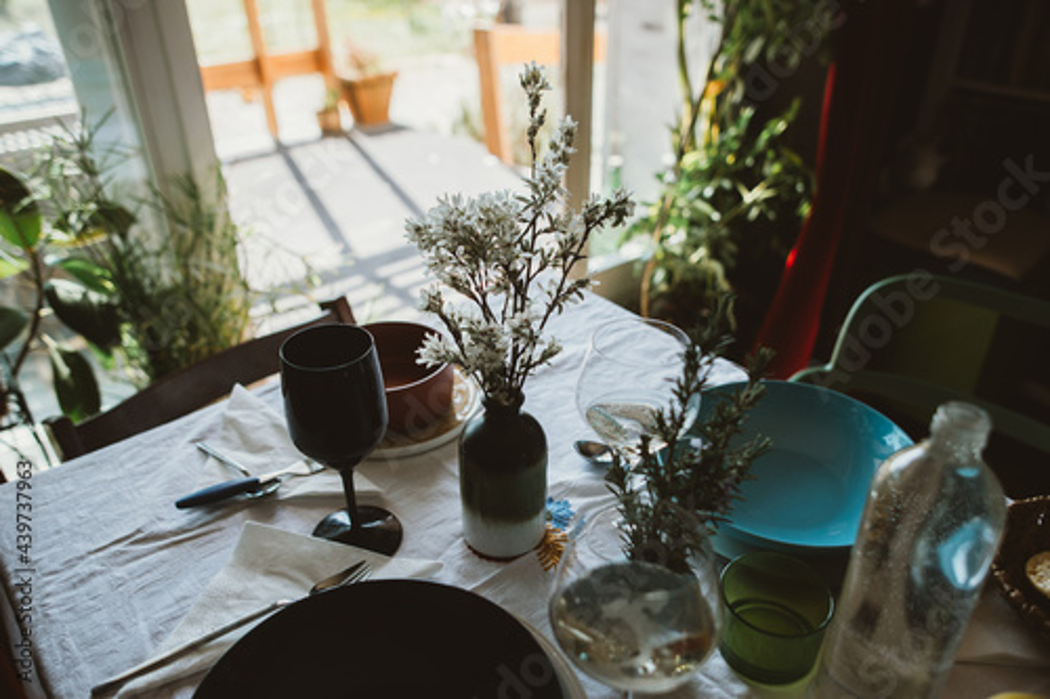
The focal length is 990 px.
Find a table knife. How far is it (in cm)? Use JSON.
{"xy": [240, 485], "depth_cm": 86.1}
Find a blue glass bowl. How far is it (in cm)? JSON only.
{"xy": [807, 467], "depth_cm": 88.4}
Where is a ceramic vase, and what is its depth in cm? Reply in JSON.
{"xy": [502, 479], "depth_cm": 76.4}
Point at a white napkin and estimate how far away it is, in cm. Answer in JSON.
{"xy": [253, 590], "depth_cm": 76.6}
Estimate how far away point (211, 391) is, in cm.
108.9
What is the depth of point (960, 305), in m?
1.12
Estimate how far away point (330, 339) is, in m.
0.80
